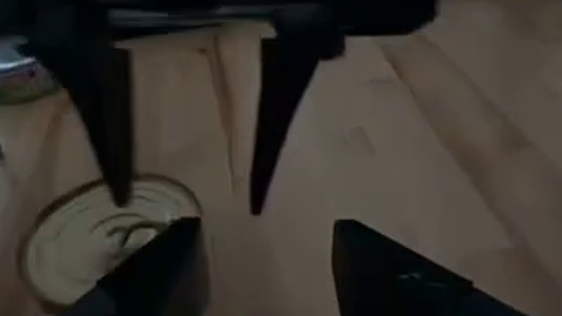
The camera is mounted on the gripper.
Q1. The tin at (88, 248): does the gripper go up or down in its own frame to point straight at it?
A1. down

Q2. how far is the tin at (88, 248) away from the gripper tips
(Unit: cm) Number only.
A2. 21.4

